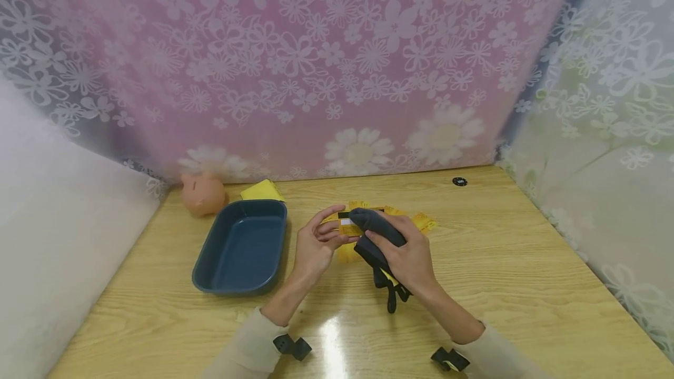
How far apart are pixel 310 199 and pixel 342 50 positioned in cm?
39.5

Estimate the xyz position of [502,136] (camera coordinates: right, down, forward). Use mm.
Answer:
(467, -159, 686)

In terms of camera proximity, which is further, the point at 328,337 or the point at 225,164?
the point at 225,164

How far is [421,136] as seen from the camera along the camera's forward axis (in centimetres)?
66.0

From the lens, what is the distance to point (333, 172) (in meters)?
0.736

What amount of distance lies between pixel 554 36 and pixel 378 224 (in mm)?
556

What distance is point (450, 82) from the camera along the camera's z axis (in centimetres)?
55.2

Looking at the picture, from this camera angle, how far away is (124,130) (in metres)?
0.592

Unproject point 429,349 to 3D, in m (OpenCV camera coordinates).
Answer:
(0.163, 0.290, 0.413)

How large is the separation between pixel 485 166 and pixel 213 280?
2.635ft

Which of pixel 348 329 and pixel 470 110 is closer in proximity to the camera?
pixel 348 329

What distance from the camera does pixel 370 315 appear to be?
0.462 meters

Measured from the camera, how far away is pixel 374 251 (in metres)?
0.405

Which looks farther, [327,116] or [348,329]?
[327,116]

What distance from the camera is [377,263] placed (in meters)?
0.404

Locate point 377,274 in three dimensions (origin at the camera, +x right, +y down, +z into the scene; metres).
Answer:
(0.076, 0.152, 0.406)

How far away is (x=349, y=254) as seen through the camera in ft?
1.838

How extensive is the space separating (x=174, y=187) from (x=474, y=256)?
831 millimetres

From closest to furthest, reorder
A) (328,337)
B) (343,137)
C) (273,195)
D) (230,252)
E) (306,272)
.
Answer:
(306,272) → (328,337) → (230,252) → (343,137) → (273,195)

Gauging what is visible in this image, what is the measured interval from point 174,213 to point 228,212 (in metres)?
0.208

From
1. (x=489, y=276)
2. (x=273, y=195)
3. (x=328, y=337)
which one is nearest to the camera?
(x=328, y=337)

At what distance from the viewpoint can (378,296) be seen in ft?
1.596

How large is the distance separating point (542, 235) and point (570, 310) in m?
0.175
